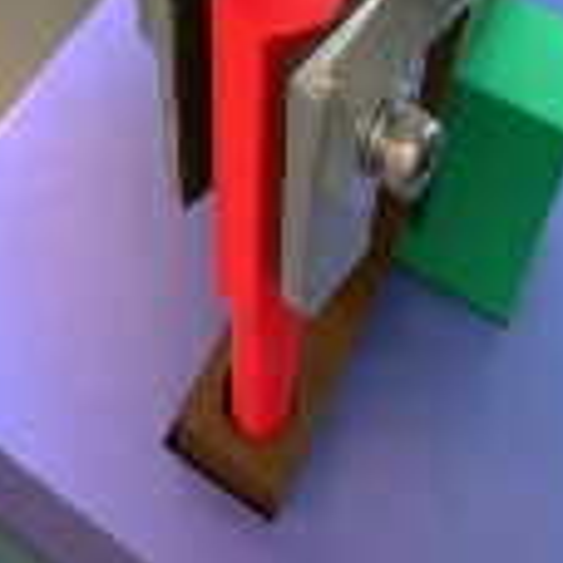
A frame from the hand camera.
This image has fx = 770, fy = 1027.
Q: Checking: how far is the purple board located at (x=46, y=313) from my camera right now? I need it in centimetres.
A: 21.7 cm
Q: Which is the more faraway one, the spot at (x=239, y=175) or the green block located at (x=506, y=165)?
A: the green block located at (x=506, y=165)
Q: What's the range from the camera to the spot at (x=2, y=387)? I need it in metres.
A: 0.204 m
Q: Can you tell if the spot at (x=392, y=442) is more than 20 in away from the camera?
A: no
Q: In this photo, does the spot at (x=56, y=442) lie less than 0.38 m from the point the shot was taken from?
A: yes
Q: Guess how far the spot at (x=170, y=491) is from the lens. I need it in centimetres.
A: 19.3 cm
